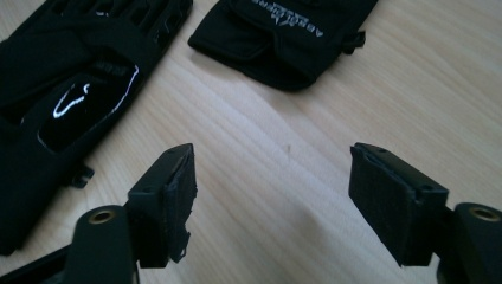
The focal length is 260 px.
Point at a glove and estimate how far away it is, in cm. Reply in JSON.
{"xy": [280, 39], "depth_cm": 16.0}
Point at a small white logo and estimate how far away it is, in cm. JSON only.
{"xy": [287, 18], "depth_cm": 16.7}
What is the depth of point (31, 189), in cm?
12.0
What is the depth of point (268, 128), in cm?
15.1
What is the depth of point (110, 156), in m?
0.140
